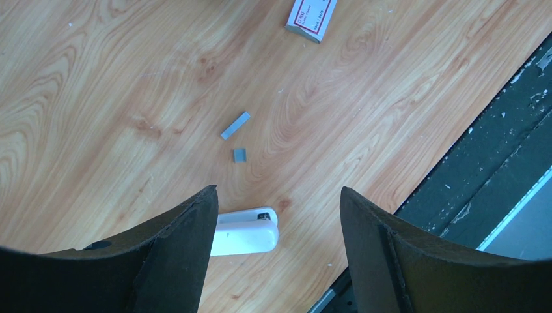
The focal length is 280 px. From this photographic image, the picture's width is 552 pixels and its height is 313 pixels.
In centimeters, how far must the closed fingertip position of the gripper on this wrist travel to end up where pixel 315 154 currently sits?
17.5

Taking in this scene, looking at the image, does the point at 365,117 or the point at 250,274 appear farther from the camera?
the point at 250,274

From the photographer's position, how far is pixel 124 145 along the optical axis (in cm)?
29.4

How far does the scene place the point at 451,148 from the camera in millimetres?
335

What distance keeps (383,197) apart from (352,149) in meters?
0.073

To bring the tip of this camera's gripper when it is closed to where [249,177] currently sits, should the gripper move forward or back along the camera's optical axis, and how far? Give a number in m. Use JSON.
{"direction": "forward", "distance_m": 0.166}

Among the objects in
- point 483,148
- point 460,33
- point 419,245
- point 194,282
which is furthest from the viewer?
point 483,148

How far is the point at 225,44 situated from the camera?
286mm

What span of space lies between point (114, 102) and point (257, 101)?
0.146 m

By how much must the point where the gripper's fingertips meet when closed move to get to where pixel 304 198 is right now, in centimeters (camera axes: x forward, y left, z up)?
(17.7, -2.8, -2.8)

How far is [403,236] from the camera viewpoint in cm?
8.4

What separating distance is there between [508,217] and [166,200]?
16.45 inches

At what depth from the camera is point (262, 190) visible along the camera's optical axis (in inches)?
12.57

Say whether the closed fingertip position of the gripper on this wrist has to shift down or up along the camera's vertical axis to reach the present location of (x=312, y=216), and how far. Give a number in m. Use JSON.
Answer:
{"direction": "down", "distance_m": 0.050}

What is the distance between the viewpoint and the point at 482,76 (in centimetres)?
32.1

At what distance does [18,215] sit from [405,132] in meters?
0.432

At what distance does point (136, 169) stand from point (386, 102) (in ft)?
0.931

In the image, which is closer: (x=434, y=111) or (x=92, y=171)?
(x=92, y=171)

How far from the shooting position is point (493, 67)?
0.320 metres

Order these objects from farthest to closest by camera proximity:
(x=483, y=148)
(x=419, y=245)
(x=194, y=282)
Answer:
(x=483, y=148) > (x=194, y=282) > (x=419, y=245)

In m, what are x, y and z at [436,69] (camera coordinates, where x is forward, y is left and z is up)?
(0.314, -0.174, 0.101)

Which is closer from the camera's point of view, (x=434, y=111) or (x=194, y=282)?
(x=194, y=282)

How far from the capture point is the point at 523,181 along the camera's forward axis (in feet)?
1.137

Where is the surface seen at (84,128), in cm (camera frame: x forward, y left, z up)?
(28.7, 20.2, 3.2)

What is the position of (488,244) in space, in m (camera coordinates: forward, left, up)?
(0.359, -0.268, -0.110)

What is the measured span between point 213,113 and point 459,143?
0.287 metres

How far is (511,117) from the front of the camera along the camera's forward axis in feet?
1.089
